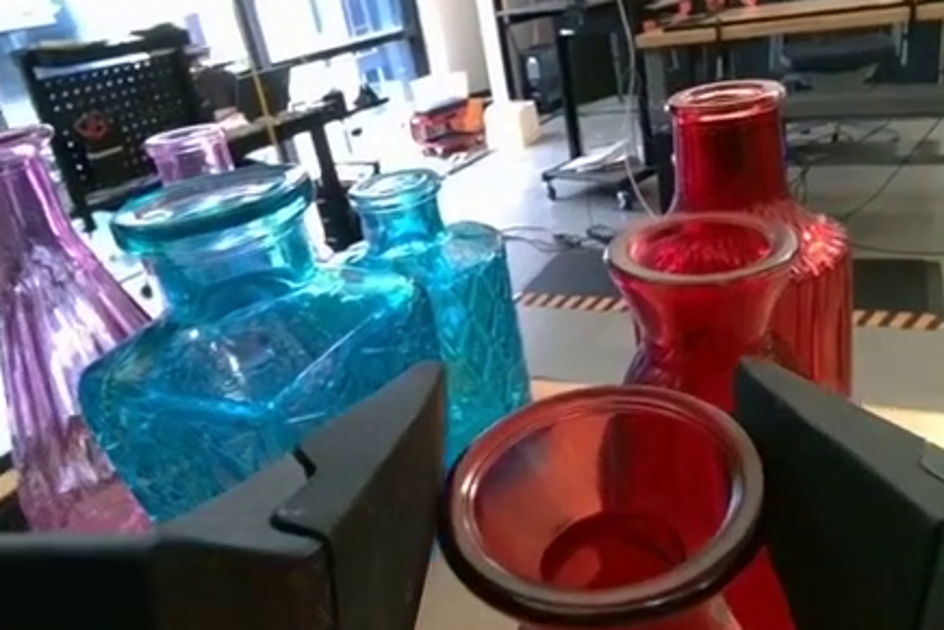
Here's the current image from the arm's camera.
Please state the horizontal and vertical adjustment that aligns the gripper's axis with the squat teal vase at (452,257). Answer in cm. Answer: It's 3 cm to the left and 2 cm down.
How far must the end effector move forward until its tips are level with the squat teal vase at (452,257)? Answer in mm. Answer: Estimated 116 mm.
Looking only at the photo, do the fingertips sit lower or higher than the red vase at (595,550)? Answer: The fingertips are higher in the photo.
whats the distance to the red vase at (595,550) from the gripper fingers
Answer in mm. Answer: About 23 mm straight-line.
